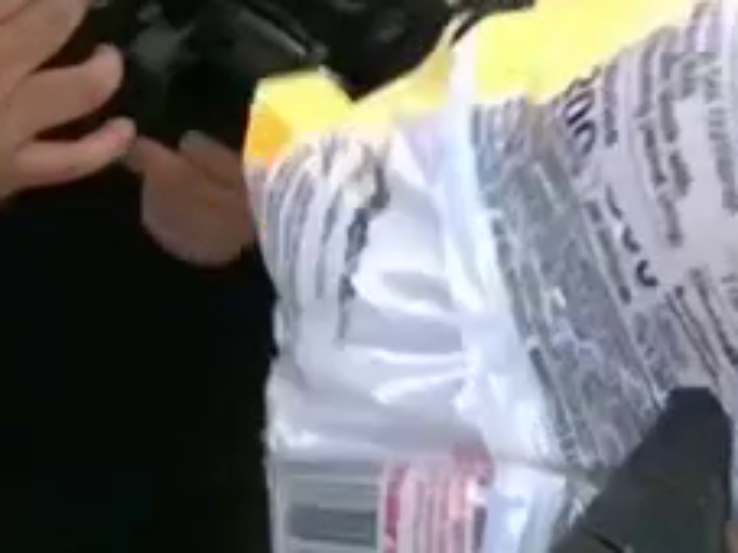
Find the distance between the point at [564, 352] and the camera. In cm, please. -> Somewhere near 10.7 centimetres.
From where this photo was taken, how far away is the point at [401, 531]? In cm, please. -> The depth is 12.5 centimetres.
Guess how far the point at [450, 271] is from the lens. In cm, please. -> Looks like 12.0 centimetres.
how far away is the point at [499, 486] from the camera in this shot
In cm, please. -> Its depth is about 11.5 centimetres.
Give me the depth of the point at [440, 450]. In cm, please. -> Maybe 12.2 centimetres.
